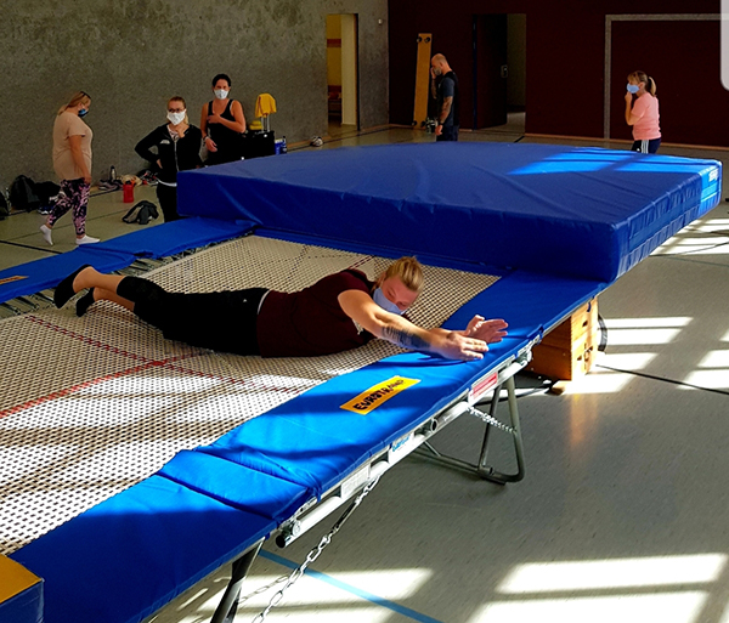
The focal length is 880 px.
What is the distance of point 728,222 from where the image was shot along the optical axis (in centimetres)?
833

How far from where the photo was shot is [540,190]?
537 centimetres

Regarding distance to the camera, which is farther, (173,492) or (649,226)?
(649,226)

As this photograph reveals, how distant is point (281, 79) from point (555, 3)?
434cm

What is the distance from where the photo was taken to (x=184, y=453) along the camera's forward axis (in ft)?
9.52

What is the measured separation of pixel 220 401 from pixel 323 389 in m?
0.41

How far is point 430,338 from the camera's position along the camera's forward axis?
11.8 ft

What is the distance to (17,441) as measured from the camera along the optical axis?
308cm

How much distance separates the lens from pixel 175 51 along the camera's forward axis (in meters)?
11.6

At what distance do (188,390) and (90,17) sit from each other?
8.29m

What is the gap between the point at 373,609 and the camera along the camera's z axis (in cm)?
319

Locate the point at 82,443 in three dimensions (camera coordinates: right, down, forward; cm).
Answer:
(-98, 46, 306)

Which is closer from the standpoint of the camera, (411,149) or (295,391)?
(295,391)

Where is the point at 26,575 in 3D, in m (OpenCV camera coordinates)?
(-0.75, 0.58, 1.95)

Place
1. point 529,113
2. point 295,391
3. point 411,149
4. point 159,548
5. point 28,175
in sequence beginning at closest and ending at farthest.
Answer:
point 159,548
point 295,391
point 411,149
point 28,175
point 529,113

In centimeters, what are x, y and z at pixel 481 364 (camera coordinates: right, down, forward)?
(47, 21, 353)

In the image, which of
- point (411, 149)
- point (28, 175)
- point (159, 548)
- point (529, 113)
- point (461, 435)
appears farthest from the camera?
point (529, 113)

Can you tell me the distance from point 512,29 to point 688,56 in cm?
556

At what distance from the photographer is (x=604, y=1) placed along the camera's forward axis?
13.0 meters

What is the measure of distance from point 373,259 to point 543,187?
1145 millimetres

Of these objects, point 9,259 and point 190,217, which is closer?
point 190,217

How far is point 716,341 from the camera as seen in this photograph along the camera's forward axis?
18.0 feet

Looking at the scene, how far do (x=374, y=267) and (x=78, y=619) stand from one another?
3.27 meters
